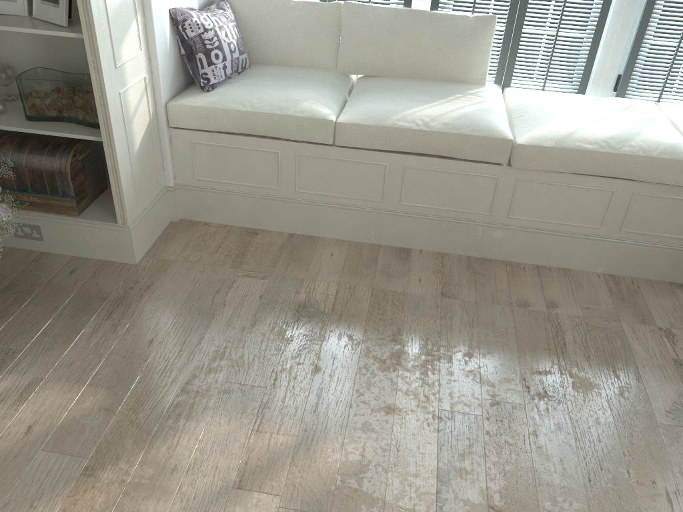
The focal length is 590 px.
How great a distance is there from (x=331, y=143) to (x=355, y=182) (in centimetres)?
22

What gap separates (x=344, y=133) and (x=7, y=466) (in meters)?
1.77

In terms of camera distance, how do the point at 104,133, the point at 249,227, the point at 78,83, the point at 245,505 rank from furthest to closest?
1. the point at 249,227
2. the point at 78,83
3. the point at 104,133
4. the point at 245,505

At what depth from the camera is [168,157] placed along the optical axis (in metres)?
2.81

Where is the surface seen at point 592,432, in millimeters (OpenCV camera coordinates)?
(855, 601, 2015)

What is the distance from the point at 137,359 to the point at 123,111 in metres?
0.99

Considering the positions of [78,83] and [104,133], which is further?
[78,83]

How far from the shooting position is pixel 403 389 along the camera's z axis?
2.13 m

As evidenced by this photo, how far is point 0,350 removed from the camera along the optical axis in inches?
86.0

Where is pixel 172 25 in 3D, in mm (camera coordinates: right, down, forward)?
(-759, -1038, 2656)

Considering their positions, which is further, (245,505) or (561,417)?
(561,417)

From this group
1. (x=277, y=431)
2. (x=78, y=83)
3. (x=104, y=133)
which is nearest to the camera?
(x=277, y=431)

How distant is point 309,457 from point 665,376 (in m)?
1.41

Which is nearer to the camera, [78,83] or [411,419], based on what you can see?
[411,419]

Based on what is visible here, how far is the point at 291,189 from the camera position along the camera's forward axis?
9.32ft

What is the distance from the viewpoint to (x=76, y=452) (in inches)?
72.3

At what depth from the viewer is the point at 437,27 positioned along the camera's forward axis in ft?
9.66

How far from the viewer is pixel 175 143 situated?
2.80m

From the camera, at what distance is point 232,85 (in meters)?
2.83

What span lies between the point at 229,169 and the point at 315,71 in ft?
2.33

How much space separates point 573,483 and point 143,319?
1667mm

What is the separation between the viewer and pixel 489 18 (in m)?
2.92

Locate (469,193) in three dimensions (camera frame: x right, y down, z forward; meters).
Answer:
(0.59, -0.29, 2.71)
